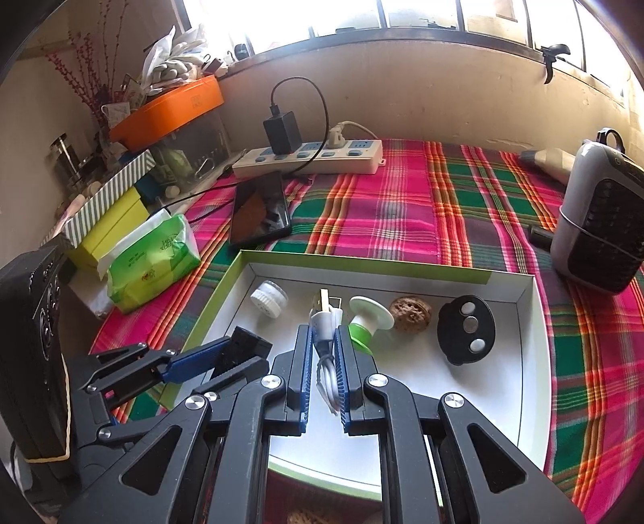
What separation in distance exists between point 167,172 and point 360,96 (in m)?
0.416

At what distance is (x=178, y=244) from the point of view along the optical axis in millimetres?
239

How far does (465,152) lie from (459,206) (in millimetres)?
169

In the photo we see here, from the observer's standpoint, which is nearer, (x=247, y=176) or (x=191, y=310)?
(x=191, y=310)

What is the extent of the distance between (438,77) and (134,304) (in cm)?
57.1

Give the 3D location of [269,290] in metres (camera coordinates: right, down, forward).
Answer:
(-0.038, 0.015, 0.184)

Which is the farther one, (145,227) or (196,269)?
(196,269)

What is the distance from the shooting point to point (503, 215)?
0.221 m

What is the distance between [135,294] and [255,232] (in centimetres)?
16.5

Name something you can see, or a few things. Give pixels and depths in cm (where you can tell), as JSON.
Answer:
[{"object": "orange bin", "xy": [167, 109], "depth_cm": 30.6}, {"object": "small grey heater", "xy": [600, 226]}, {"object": "white cable", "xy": [324, 323]}, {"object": "plaid cloth", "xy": [403, 210], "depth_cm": 24.7}, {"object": "white cap", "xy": [269, 299], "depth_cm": 17.9}, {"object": "brown walnut", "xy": [411, 315], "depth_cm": 14.8}]

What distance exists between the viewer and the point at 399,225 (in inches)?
9.37

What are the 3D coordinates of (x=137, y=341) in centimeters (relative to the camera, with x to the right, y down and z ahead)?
(-20.3, 7.9, 21.2)

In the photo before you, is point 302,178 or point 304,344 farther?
point 302,178

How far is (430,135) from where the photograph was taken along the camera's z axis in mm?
385

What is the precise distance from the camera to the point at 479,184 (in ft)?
0.869

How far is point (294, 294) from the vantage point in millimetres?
209

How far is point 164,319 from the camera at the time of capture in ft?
0.744

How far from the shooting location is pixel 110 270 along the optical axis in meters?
0.236
